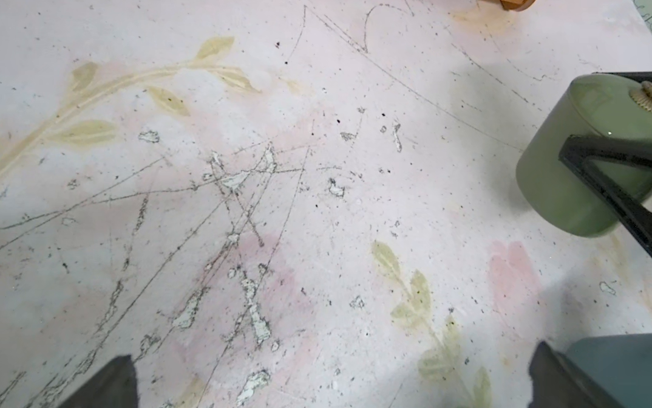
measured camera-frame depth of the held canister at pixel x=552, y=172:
258 millimetres
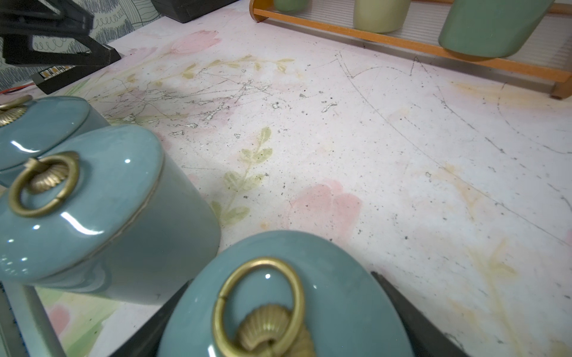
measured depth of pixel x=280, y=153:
209 millimetres
